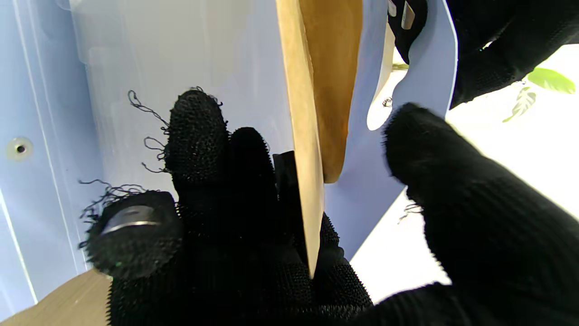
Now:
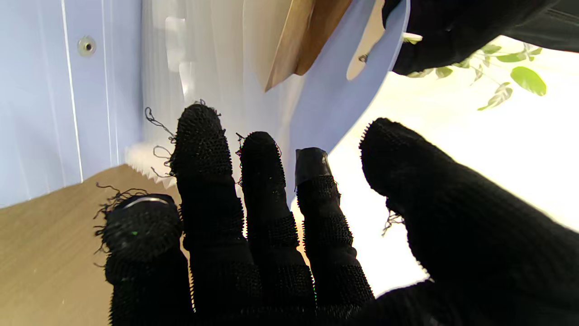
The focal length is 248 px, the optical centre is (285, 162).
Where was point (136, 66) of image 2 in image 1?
[90, 156]
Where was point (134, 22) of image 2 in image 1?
[79, 110]
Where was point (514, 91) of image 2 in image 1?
[537, 95]
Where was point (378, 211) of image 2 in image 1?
[416, 260]
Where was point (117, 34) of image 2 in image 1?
[58, 127]
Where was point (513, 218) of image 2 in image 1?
on the gripper
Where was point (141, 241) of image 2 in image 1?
on the gripper
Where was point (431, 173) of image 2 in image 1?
on the gripper
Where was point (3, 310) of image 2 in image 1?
out of view
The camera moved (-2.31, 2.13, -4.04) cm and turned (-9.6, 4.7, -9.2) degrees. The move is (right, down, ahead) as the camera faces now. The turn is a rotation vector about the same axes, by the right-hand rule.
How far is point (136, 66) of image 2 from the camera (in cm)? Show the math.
Same point in image 1: (90, 156)
Lens distortion: small
Without the rotation = (90, 156) rotated by (9.6, -4.7, 9.2) degrees = (55, 75)
Shift in x = 55 - 136 = -81 px
Pixels from centre = 55 - 285 = -230 px
Depth = (focal length * move right - pixels from centre * move ahead) / shift = (248 * (-2.31) - (-230) * (-4.04)) / (-81) = (-572.88 - 929.2) / (-81) = -1502.08 / (-81) = 18.5 cm
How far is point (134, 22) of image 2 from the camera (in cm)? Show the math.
Same point in image 1: (79, 110)
Lens distortion: small
Without the rotation = (79, 110) rotated by (9.6, -4.7, 9.2) degrees = (43, 19)
Shift in x = 43 - 134 = -91 px
Pixels from centre = 43 - 285 = -242 px
Depth = (focal length * move right - pixels from centre * move ahead) / shift = (248 * (-2.31) - (-242) * (-4.04)) / (-91) = (-572.88 - 977.68) / (-91) = -1550.56 / (-91) = 17.0 cm
